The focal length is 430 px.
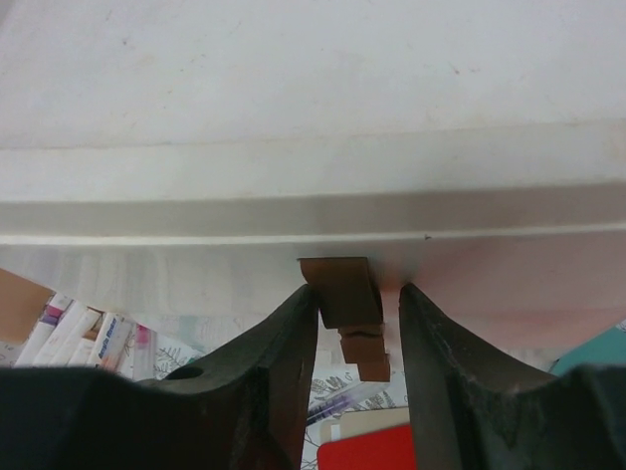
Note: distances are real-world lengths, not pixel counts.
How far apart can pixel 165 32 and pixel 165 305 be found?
0.108 m

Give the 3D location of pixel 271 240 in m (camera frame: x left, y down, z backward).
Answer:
(0.011, 0.002, -0.120)

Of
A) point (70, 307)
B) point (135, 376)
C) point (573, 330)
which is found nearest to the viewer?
point (573, 330)

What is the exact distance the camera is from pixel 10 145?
137mm

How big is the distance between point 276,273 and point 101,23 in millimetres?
104

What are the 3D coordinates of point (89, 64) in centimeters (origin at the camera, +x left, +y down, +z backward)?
(7.1, -5.5, -14.6)

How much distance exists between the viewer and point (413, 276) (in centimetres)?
13.5

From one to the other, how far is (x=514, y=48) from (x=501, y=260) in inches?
2.37

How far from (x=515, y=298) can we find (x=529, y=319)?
36 mm

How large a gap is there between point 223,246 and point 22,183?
2.02 inches

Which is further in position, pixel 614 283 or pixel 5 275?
pixel 5 275

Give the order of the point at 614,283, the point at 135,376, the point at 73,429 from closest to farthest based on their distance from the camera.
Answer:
1. the point at 73,429
2. the point at 614,283
3. the point at 135,376

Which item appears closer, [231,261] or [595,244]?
[595,244]

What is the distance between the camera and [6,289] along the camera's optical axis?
1.181ft

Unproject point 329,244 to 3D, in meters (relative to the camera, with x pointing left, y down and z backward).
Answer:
(-0.005, 0.003, -0.119)

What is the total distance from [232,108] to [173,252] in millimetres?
46

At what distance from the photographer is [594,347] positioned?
0.926 ft

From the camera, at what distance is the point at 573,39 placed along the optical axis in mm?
113

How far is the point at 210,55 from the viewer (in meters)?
0.137

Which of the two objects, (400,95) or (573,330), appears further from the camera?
(573,330)

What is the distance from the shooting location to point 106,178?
0.369 ft

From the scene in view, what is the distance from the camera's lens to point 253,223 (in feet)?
0.374

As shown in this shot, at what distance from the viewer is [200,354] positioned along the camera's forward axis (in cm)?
34.9
